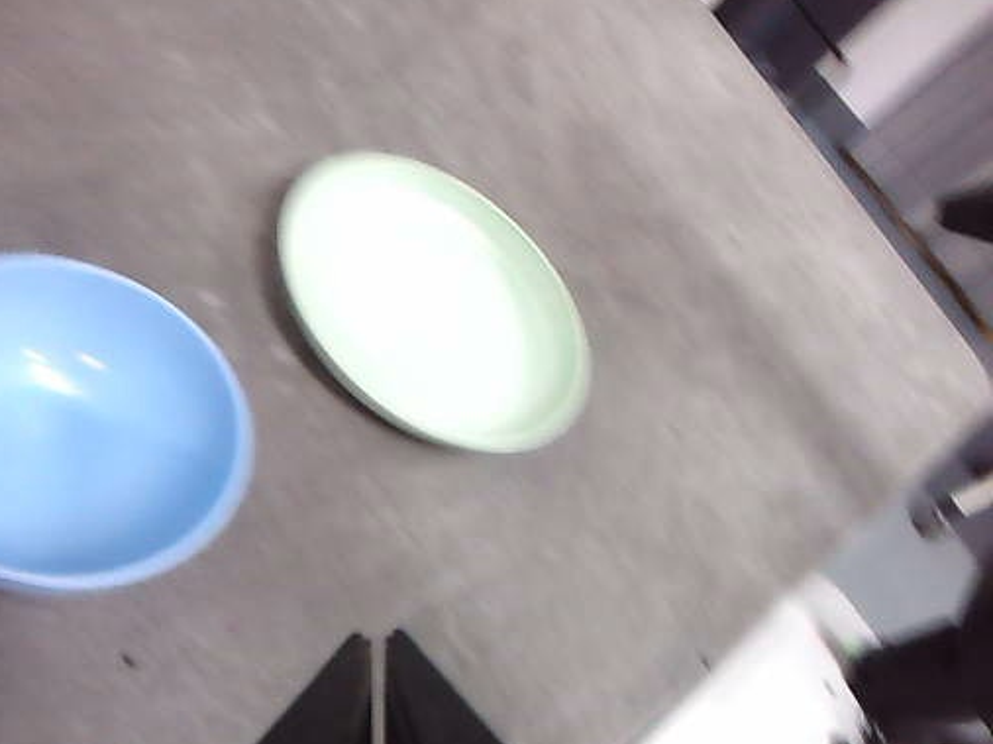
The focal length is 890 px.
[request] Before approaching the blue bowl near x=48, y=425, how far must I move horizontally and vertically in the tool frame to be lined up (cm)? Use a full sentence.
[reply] The in-plane displacement from the gripper axis to the blue bowl near x=48, y=425 amounts to 13.7 cm to the left and 4.9 cm down.
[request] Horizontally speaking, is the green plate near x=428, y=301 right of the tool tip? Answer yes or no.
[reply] Yes
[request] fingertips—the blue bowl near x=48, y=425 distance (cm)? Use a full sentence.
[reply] The blue bowl lies roughly 28.1 cm from the fingertips.
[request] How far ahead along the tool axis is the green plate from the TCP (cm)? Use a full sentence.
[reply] The forward offset of the green plate from the gripper's fingertips along the approach axis is 41.6 cm.
